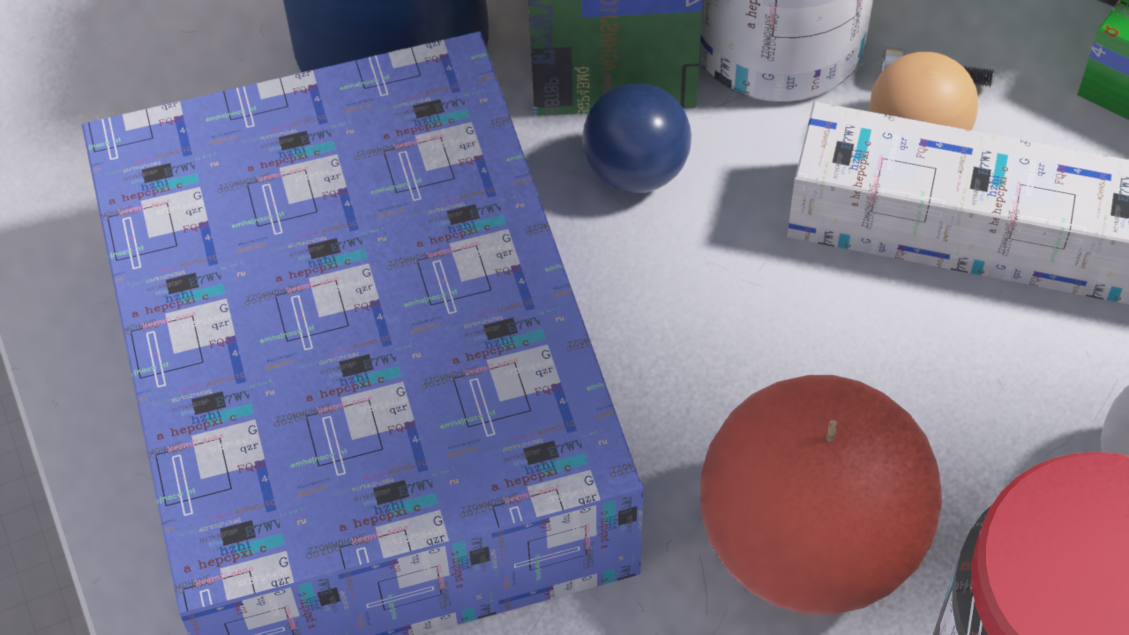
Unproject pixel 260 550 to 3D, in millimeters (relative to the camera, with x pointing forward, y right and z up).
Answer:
(626, -98, -75)

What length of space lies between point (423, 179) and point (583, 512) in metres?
0.145

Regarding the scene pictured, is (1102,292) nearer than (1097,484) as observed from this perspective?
No

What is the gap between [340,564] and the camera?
62.3 cm

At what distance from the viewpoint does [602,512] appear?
2.110 feet

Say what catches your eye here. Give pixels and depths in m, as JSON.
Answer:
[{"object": "ball", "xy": [637, 138], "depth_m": 0.751}]

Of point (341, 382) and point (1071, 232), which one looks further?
point (1071, 232)

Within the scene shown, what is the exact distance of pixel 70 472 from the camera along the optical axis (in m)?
0.719

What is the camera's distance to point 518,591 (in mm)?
673

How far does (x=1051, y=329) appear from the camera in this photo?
745 millimetres

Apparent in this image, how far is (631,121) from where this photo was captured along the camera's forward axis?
75.1 cm

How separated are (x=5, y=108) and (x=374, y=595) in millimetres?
300

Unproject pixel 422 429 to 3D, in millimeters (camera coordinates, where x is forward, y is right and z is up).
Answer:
(650, -47, -37)

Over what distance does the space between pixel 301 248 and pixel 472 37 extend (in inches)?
4.48

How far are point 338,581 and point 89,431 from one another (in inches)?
5.91

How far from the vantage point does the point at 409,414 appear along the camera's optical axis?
0.653 meters

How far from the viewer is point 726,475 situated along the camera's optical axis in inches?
25.36

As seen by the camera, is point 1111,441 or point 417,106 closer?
point 1111,441
